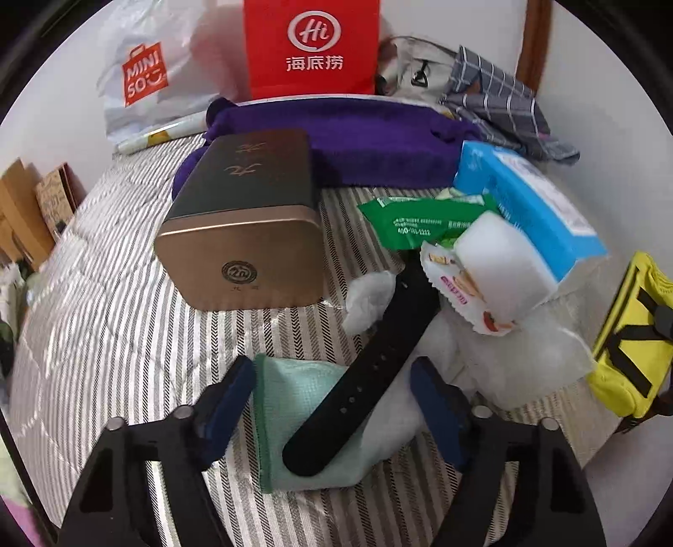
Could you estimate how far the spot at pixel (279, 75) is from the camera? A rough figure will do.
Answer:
about 319 mm
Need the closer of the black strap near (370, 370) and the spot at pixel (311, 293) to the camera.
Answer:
the black strap near (370, 370)
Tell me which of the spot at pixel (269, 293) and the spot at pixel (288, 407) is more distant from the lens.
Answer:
the spot at pixel (269, 293)
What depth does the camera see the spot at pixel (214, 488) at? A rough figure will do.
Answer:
about 89 mm
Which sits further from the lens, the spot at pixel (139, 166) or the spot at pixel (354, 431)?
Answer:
the spot at pixel (139, 166)
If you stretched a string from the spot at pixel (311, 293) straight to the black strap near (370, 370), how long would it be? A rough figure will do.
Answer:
about 55 mm
